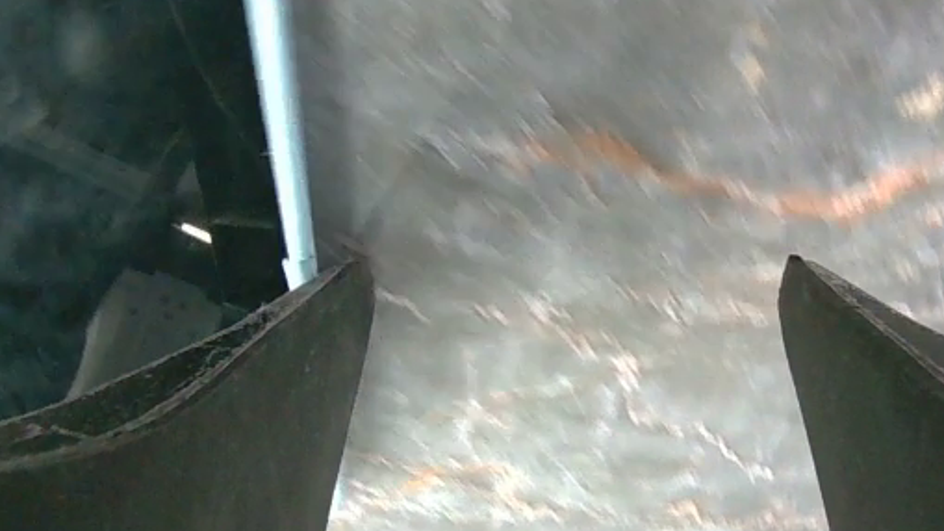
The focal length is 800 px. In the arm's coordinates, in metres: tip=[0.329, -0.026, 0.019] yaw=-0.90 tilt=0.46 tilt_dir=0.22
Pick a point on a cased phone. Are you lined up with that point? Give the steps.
Cased phone: at (23, 110)
Where the gripper would land: (560, 250)
Error right in the picture ≈ -0.086 m
Error up in the picture ≈ 0.039 m
Picture right, in the arm's axes = (cos(yaw), sin(yaw)) = (cos(-0.90), sin(-0.90)) = (0.622, -0.783)
Picture up, in the arm's axes = (-sin(yaw), cos(yaw)) = (0.783, 0.622)
Move = error right × picture right + error up × picture up = -0.086 × (0.622, -0.783) + 0.039 × (0.783, 0.622) = (-0.023, 0.092) m
Target = tip + move = (0.329, -0.026) + (-0.023, 0.092) = (0.306, 0.066) m
Distance to move = √((-0.023)² + 0.092²) = 0.095 m
Lined up (within 0.02 m)? 0.095 ≥ 0.02, so no
